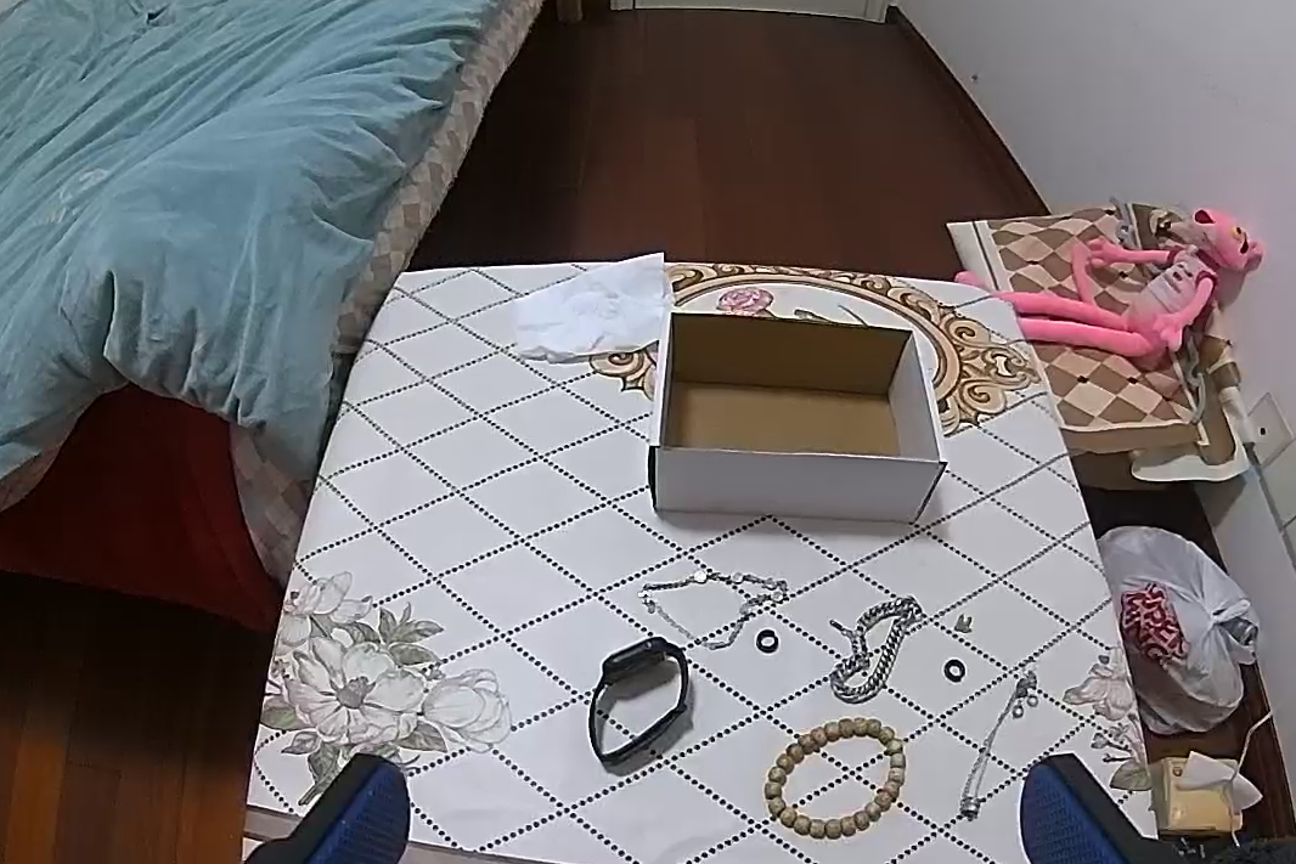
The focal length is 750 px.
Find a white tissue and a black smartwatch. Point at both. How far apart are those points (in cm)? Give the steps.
White tissue: pixel (607, 306), depth ≈ 58.3 cm
Black smartwatch: pixel (641, 658), depth ≈ 41.9 cm
Gap across the image ≈ 26.1 cm
Depth gap = 58.3 − 41.9 = 16.4 cm
Total distance = √(gap across the image² + depth gap²) = √(26.1² + 16.4²) = 30.8 cm
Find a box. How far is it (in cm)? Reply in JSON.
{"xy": [776, 416], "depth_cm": 54.1}
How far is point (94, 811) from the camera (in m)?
0.729
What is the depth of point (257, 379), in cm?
45.6
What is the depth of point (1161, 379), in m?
0.930
